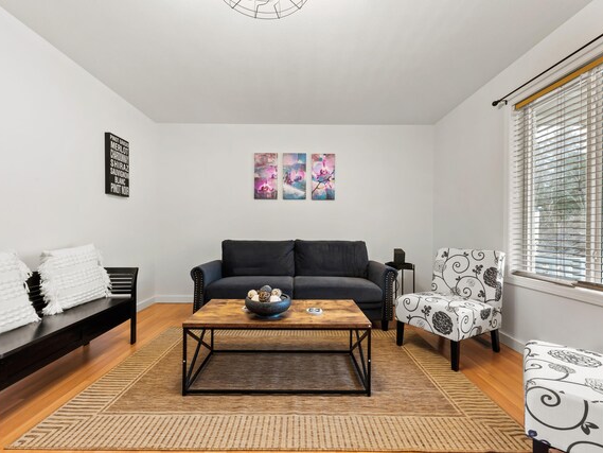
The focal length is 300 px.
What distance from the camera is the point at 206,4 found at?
190 cm

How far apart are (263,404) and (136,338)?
164 cm

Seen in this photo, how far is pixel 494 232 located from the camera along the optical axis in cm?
290

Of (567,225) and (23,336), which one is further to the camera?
(567,225)

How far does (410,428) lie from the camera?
1.59 metres

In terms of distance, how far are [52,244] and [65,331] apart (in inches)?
37.7

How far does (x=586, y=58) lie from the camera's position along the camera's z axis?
78.3 inches

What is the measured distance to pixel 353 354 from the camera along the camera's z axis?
7.71ft

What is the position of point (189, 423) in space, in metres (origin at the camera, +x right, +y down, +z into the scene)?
(-0.61, 1.06, 1.58)

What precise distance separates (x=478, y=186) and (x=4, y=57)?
13.6ft

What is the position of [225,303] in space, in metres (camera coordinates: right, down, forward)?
(-0.60, 0.61, 2.30)

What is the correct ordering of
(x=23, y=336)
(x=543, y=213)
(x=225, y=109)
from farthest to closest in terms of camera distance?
(x=225, y=109) > (x=543, y=213) > (x=23, y=336)

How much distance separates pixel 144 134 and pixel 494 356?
4485 millimetres

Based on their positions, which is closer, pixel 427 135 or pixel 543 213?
pixel 543 213

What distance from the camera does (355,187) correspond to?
13.7 ft

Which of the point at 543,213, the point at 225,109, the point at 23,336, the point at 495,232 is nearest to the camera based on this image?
the point at 23,336

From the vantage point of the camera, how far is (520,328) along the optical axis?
101 inches

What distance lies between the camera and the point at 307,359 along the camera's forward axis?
237cm

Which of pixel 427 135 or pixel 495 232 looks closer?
pixel 495 232

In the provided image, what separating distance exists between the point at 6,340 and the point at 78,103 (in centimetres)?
211

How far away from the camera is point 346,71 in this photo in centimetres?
273

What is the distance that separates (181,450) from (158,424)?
0.84ft

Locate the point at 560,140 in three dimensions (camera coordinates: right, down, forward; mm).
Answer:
(1935, -644, 2252)
